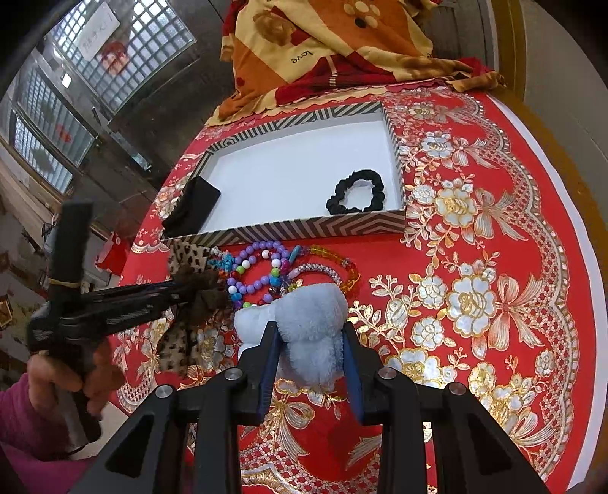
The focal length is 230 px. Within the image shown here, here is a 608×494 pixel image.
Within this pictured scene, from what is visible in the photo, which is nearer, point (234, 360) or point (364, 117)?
point (234, 360)

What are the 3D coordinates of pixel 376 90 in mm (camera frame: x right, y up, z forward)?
(144, 369, 362)

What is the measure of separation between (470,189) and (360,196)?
0.437 feet

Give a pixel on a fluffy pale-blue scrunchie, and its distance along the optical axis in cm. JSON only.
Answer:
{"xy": [310, 323], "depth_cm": 10.2}

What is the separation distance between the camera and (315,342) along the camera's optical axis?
102 mm

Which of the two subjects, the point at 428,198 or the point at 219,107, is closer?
the point at 428,198

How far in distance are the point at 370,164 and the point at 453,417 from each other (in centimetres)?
28.4

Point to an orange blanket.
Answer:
[323,46]

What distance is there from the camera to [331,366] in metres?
0.099

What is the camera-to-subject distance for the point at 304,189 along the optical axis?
0.284 meters

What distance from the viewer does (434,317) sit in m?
0.173

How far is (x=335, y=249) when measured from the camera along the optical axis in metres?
0.235

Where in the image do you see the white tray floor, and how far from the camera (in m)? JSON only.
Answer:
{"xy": [289, 179], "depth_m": 0.304}

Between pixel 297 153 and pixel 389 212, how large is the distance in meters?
0.208

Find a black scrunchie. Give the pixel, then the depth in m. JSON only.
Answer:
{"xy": [355, 192], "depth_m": 0.255}

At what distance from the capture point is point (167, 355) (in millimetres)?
178

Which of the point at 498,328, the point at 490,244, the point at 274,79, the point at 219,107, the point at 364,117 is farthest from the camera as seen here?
the point at 219,107

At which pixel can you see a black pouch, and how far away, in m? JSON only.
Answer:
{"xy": [192, 207], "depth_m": 0.309}

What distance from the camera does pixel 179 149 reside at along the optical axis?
37.30 inches

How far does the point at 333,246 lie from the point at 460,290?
0.434 feet

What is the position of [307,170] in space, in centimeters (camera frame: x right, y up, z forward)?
(0.1, 13.6, 30.1)

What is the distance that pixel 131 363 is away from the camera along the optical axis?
272mm
